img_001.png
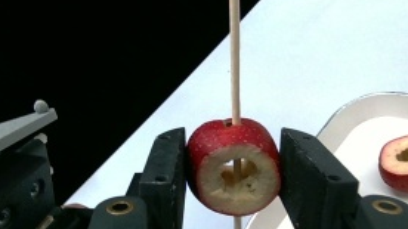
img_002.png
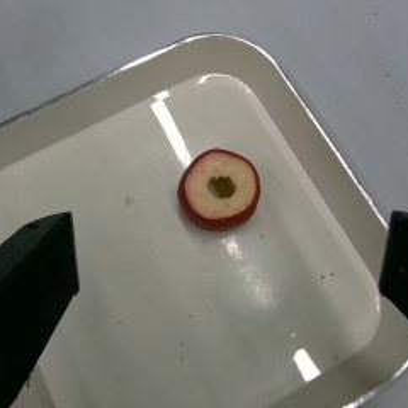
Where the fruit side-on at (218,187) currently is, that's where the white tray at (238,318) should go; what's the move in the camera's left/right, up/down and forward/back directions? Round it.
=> Left 0.01 meters, up 0.05 meters and back 0.00 meters
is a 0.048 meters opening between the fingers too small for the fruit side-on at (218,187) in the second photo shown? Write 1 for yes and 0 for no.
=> 0
